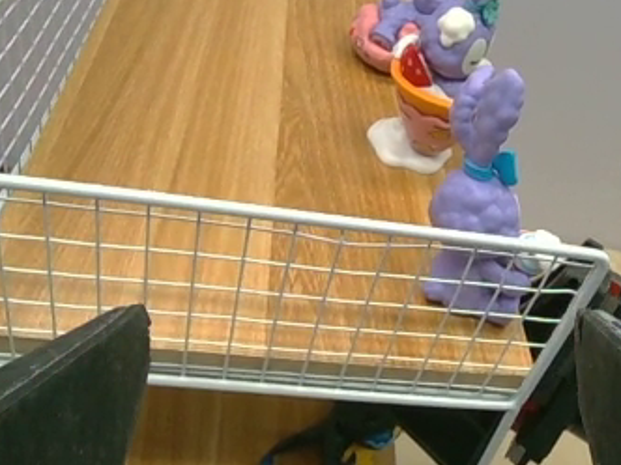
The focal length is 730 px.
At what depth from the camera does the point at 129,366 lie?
0.472 ft

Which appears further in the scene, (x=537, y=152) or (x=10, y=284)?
(x=537, y=152)

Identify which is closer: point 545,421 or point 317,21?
point 545,421

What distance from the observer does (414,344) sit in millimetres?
254

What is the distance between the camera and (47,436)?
11.1cm

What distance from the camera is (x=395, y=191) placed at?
0.32 m

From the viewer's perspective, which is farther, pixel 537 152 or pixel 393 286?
pixel 537 152

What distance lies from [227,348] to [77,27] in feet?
0.64

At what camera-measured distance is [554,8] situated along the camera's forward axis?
2.397 feet

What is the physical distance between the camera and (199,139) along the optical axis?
31.9 cm

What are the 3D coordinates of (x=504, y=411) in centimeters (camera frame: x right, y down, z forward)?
(7.2, 6.7, 26.7)

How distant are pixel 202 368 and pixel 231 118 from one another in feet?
0.43

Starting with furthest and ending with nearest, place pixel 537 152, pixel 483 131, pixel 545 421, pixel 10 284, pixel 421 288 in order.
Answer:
pixel 537 152, pixel 545 421, pixel 421 288, pixel 10 284, pixel 483 131

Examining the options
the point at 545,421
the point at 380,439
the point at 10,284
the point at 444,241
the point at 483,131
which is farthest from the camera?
the point at 380,439

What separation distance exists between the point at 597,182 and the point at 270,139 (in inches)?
26.94

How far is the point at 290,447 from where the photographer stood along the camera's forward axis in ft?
1.31

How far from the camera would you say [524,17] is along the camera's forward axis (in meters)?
0.74

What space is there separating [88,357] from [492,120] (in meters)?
0.14

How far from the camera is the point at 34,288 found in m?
0.25

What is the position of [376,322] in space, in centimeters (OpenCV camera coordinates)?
(2.4, 3.2, 25.8)

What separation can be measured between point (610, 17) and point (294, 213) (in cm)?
66.9

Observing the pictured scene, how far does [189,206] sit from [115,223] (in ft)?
0.29

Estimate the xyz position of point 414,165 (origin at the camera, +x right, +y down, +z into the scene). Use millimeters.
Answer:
(47, -31, 327)
